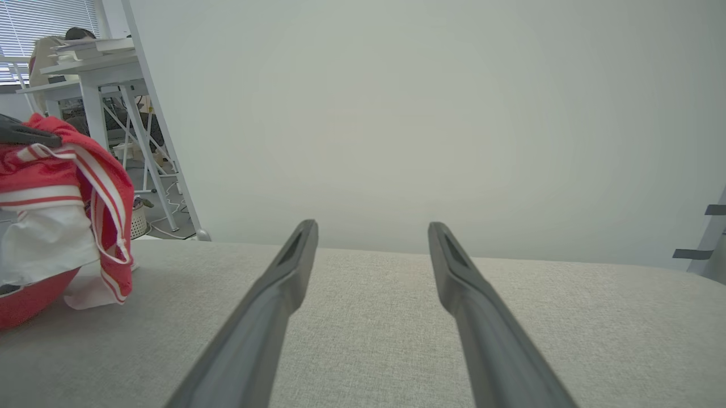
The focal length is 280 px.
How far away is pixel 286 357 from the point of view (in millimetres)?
262

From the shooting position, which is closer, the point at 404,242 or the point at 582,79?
the point at 582,79

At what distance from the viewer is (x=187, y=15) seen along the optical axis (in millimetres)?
586

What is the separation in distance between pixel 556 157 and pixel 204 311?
60.2 cm

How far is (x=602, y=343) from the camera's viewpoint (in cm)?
25.5

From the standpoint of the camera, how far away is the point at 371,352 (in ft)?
0.86

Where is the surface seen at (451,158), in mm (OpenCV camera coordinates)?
(178, -86, 548)

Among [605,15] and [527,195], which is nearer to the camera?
[605,15]

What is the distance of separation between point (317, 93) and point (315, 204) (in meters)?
0.26

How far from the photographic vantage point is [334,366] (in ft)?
0.82

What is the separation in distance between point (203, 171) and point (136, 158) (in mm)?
2183

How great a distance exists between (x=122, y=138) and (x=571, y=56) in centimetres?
296.9

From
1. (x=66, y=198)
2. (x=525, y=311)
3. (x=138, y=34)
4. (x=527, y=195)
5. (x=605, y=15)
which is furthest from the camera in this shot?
(x=138, y=34)

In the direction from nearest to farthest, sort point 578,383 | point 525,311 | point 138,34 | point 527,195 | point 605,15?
point 578,383 < point 525,311 < point 605,15 < point 527,195 < point 138,34

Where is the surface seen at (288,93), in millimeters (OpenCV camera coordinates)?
(-154, -232, 590)

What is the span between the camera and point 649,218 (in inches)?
19.37

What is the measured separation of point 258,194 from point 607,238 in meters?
0.78

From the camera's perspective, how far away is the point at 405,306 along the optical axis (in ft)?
1.04

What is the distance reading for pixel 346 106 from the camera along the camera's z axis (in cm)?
56.6

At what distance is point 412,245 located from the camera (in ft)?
2.12

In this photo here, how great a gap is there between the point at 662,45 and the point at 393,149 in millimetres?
450

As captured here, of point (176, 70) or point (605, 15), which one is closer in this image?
point (605, 15)

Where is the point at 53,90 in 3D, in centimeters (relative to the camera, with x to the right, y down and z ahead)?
(-146.7, -53.8, 124.8)
